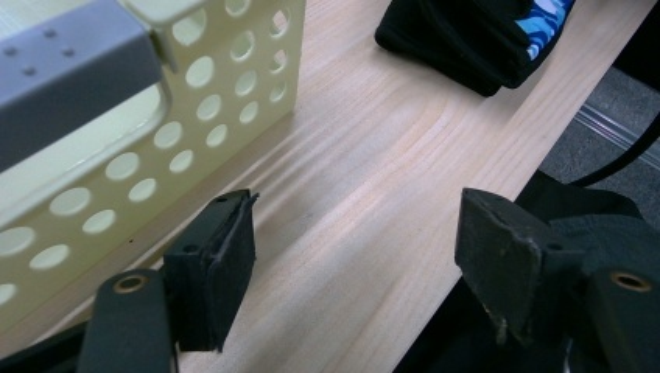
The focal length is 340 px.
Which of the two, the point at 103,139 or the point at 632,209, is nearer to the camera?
the point at 103,139

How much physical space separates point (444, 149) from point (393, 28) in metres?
0.07

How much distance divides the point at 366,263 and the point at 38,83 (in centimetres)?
10.5

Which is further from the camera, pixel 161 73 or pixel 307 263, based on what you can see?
pixel 307 263

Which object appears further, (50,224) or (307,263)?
(307,263)

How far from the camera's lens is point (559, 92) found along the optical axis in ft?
0.59

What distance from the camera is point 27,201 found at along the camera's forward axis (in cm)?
7.7

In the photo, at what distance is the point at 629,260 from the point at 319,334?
0.21m

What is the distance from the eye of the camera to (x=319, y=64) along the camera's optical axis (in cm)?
17.1

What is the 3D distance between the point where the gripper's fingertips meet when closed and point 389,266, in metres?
0.03

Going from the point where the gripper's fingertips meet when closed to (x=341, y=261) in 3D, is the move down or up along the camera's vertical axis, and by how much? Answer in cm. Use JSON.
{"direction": "down", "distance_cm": 2.0}

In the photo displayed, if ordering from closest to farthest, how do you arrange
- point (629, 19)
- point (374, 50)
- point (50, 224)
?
point (50, 224), point (374, 50), point (629, 19)

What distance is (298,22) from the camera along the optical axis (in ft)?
0.36

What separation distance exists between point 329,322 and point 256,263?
3.3 cm

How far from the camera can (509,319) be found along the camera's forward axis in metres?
0.07

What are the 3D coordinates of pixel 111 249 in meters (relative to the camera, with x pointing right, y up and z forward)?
(-0.075, -0.022, 0.115)

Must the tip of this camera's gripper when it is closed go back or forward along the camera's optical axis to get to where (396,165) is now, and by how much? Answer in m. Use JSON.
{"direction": "forward", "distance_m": 0.034}

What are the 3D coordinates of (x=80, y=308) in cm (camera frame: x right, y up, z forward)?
(-8.1, -4.0, 10.9)

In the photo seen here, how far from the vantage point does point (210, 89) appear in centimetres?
9.7

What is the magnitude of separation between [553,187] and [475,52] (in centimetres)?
17.9

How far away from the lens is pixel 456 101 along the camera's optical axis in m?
0.17

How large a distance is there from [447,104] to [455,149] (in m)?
0.03

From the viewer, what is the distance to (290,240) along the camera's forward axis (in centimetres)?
12.7

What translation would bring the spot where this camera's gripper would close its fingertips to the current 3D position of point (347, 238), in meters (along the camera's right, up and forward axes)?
(-0.003, -0.012, 0.016)

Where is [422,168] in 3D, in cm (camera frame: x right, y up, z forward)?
(4.0, 0.8, 14.8)

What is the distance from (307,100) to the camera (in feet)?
0.52

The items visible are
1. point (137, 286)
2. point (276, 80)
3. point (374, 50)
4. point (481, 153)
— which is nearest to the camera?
point (137, 286)
